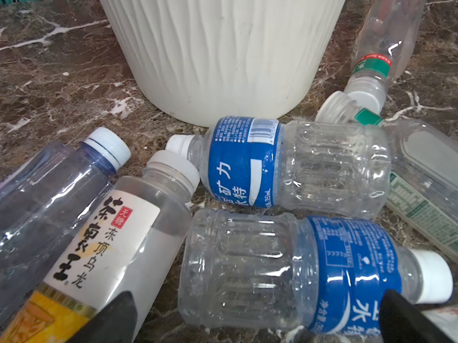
Measured against the claw, the blue-label bottle at (292, 272) lies right.
The forward distance from the fingertips along the tool axis to the blue-label bottle at (292, 272) is 3.4 centimeters.
